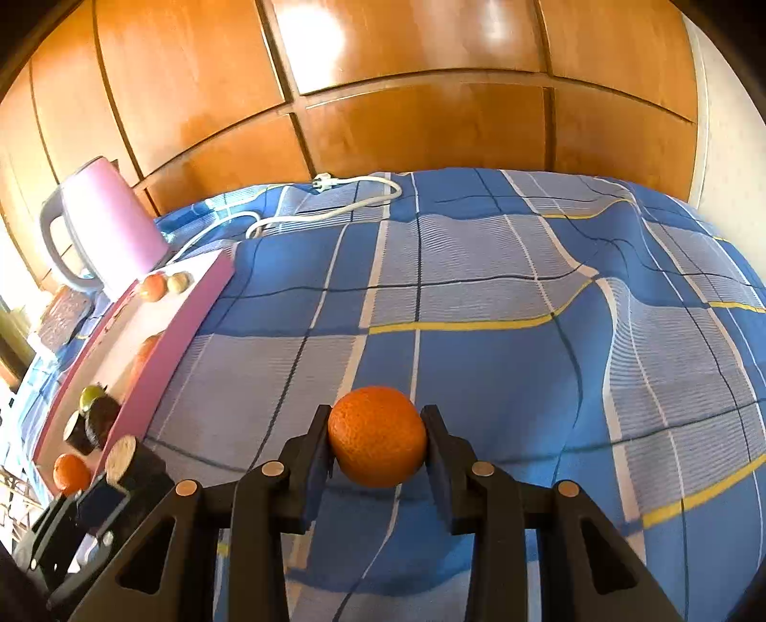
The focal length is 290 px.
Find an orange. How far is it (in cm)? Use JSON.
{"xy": [376, 430], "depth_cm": 9.2}
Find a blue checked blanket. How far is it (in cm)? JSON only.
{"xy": [580, 329], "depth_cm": 14.7}
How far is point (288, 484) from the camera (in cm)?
7.4
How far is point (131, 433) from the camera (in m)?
0.149
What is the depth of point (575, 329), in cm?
15.2
